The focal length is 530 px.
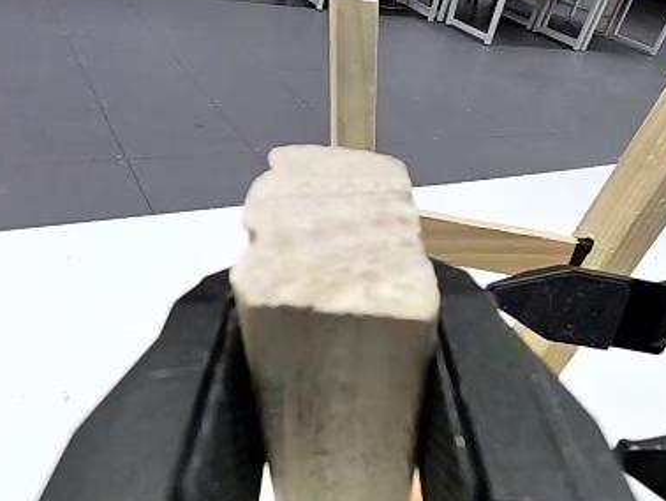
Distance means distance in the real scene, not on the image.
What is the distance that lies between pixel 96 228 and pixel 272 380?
0.42m

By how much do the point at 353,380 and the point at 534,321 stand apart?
12.5cm

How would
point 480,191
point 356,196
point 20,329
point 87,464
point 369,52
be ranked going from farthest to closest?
point 480,191 → point 20,329 → point 369,52 → point 356,196 → point 87,464

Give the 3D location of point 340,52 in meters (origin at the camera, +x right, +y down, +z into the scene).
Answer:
(0.003, -0.058, 0.156)

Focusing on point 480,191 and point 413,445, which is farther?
point 480,191

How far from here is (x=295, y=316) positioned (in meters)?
0.07

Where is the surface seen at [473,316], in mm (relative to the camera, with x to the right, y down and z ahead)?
(20, 10, 76)

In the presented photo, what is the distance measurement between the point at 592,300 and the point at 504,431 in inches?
5.30

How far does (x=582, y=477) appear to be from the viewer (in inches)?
2.26

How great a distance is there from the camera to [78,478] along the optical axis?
0.198 feet

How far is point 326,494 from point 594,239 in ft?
0.56

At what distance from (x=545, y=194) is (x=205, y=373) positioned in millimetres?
645

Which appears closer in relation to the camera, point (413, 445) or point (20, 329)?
point (413, 445)

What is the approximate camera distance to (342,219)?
0.08 metres

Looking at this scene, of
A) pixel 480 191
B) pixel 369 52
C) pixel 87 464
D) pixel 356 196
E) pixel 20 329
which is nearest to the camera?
pixel 87 464

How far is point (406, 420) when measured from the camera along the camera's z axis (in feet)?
0.24

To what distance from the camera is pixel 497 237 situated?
0.20 meters

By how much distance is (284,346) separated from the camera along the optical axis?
68mm

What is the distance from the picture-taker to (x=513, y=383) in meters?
0.07

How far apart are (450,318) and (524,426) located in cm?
1.9

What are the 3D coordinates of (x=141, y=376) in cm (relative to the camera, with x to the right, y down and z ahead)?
(-2.4, 1.6, 6.9)

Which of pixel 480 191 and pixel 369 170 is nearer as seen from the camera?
pixel 369 170

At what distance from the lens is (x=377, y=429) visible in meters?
0.07
